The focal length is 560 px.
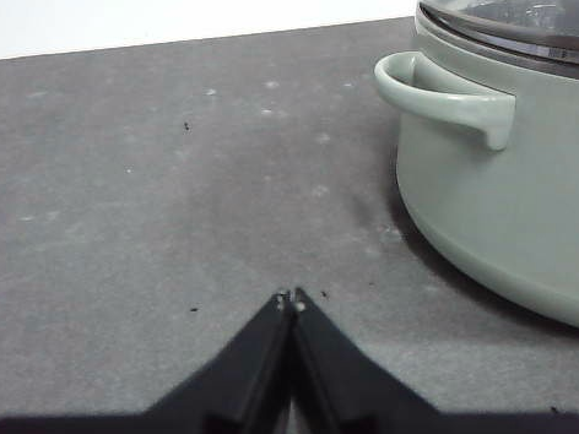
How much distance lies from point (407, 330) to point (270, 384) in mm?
197

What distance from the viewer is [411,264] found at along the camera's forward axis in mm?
327

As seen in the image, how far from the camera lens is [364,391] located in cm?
8.5

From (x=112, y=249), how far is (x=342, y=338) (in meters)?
0.281

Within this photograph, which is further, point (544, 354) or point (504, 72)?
point (544, 354)

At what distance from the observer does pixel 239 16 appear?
747mm

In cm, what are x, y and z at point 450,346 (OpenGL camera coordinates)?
(7.8, -6.3, -27.4)

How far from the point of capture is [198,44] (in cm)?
71.7

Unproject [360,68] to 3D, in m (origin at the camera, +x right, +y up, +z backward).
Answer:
(0.077, 0.164, -0.604)

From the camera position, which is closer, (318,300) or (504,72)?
(504,72)

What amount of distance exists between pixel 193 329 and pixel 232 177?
158 millimetres

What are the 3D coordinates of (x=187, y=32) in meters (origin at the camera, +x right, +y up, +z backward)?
(-0.139, 0.251, -0.747)

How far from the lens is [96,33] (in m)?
0.729

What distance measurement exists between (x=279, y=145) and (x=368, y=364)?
37.9cm

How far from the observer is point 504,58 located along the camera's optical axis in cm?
22.4

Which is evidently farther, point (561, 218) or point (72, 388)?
point (72, 388)

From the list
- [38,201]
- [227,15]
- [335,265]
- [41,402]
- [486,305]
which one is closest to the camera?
[41,402]

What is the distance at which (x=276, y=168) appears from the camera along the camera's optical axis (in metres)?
0.431

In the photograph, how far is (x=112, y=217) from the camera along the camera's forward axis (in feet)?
1.263

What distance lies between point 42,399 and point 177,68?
46.1 cm

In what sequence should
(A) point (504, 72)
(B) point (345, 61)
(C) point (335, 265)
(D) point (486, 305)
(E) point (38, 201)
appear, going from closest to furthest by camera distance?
1. (A) point (504, 72)
2. (D) point (486, 305)
3. (C) point (335, 265)
4. (E) point (38, 201)
5. (B) point (345, 61)

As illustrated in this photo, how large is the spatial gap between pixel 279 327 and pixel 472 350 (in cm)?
19.0

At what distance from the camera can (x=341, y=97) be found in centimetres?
54.1
